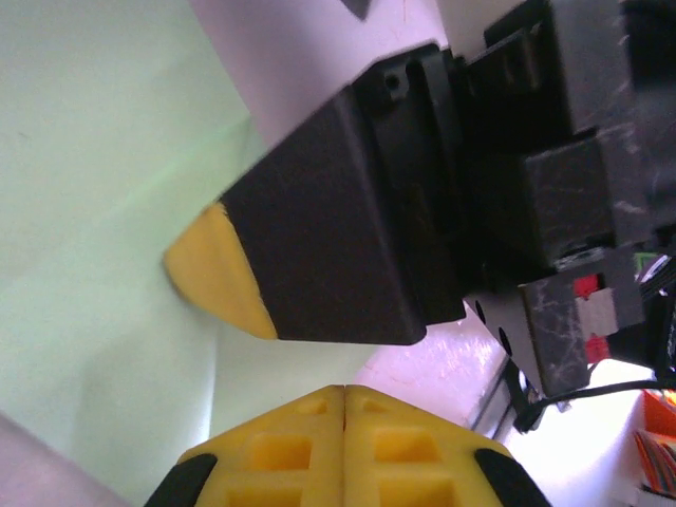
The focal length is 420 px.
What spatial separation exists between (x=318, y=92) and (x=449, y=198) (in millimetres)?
85

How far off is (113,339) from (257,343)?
0.046 meters

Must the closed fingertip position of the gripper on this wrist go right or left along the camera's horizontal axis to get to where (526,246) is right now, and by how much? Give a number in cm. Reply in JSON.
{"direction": "right", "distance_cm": 3.1}

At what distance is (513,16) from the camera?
0.230ft

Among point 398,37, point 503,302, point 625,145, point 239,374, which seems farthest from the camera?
point 398,37

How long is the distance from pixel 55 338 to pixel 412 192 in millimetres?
93

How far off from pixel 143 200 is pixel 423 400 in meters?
0.171

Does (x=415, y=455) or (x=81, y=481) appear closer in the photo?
(x=415, y=455)

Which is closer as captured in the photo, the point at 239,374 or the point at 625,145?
the point at 625,145

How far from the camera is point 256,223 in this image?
0.295 ft

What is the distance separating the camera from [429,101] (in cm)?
8.5

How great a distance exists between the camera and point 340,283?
93 millimetres

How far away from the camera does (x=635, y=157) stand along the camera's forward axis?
64 millimetres

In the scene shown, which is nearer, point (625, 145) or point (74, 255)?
point (625, 145)

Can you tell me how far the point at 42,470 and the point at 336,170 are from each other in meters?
0.103

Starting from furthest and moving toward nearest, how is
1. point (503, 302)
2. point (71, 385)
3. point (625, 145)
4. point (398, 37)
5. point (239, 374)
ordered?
point (398, 37), point (239, 374), point (71, 385), point (503, 302), point (625, 145)

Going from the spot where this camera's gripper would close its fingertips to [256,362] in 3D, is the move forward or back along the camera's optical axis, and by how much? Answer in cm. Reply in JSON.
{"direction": "forward", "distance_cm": 5.0}

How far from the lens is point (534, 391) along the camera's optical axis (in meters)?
0.302

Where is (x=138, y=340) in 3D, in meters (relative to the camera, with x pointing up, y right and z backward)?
(-0.025, -0.056, -0.116)

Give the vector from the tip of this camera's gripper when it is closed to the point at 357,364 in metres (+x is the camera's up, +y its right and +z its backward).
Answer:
(-0.014, 0.007, -0.087)

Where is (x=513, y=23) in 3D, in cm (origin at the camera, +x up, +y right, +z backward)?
(3.9, 3.0, -7.0)

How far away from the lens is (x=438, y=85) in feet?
0.274

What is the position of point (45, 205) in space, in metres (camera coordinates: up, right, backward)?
(0.011, -0.070, -0.099)

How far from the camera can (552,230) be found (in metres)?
0.067

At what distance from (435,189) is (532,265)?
2.8cm

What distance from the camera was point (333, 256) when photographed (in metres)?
0.090

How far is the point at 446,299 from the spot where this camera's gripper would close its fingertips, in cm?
3.5
